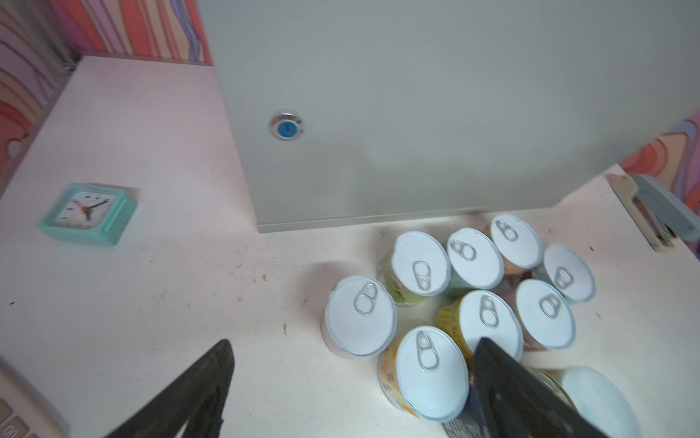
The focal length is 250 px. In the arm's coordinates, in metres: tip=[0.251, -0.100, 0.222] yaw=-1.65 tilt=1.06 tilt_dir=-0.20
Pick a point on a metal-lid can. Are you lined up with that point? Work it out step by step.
Metal-lid can: at (424, 373)
Where the gripper would land if it went straight down: (310, 377)
Offset right in the image ≈ 0.104 m
Offset up in the image ≈ 0.000 m
Image right, in the arm's axes = (cos(yaw), sin(yaw)) = (cos(-1.65), sin(-1.65)) = (-0.079, -0.997)
Image up, in the arm's axes = (-sin(yaw), cos(yaw)) = (0.997, -0.079)
Move = offset right × image right + offset up × image up = 0.104 × (-0.079, -0.997) + 0.000 × (0.997, -0.079) = (-0.008, -0.104) m
Goal = tip + move = (0.251, -0.100) + (-0.008, -0.104) = (0.243, -0.204) m
Length of the move = √((-0.008)² + (-0.104)²) = 0.104 m
Lined up (within 0.02 m)? 0.104 ≥ 0.02, so no
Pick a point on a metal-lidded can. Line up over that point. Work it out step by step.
Metal-lidded can: at (414, 268)
Where the gripper would land if it went straight down: (310, 377)
Offset right in the image ≈ 0.108 m
Offset up in the image ≈ 0.099 m
Image right, in the arm's axes = (cos(yaw), sin(yaw)) = (cos(-1.65), sin(-1.65)) = (-0.079, -0.997)
Image up, in the arm's axes = (-sin(yaw), cos(yaw)) = (0.997, -0.079)
Move = offset right × image right + offset up × image up = 0.108 × (-0.079, -0.997) + 0.099 × (0.997, -0.079) = (0.090, -0.115) m
Goal = tip + move = (0.251, -0.100) + (0.090, -0.115) = (0.341, -0.215) m
Length of the move = √(0.090² + (-0.115)²) = 0.146 m
Lined up before the move (within 0.02 m)? 0.146 ≥ 0.02, so no
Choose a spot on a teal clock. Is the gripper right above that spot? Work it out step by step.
Teal clock: at (88, 216)
Where the gripper would land if it went straight down: (310, 377)
Offset right in the image ≈ -0.265 m
Offset up in the image ≈ 0.146 m
Image right, in the arm's axes = (cos(yaw), sin(yaw)) = (cos(-1.65), sin(-1.65)) = (-0.079, -0.997)
Image up, in the arm's axes = (-sin(yaw), cos(yaw)) = (0.997, -0.079)
Move = offset right × image right + offset up × image up = -0.265 × (-0.079, -0.997) + 0.146 × (0.997, -0.079) = (0.166, 0.253) m
Goal = tip + move = (0.251, -0.100) + (0.166, 0.253) = (0.417, 0.153) m
Length of the move = √(0.166² + 0.253²) = 0.303 m
Lined up (within 0.02 m)? 0.303 ≥ 0.02, so no
